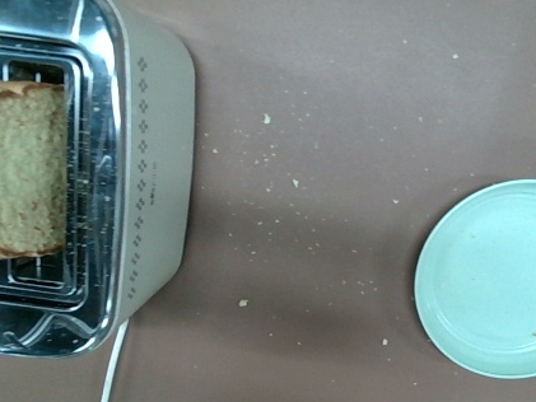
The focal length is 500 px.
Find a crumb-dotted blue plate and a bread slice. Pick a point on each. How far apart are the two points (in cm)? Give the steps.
Crumb-dotted blue plate: pixel (521, 275), depth ~ 48.8 cm
Bread slice: pixel (3, 145), depth ~ 27.4 cm
Offset in the image plane ~ 39.3 cm
Depth offset = 48.8 - 27.4 = 21.4 cm
Total distance = sqrt(offset in the image plane**2 + depth offset**2) = sqrt(39.3**2 + 21.4**2) = 44.7 cm
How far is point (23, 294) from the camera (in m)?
0.323
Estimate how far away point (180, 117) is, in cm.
40.4
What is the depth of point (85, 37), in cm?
28.1
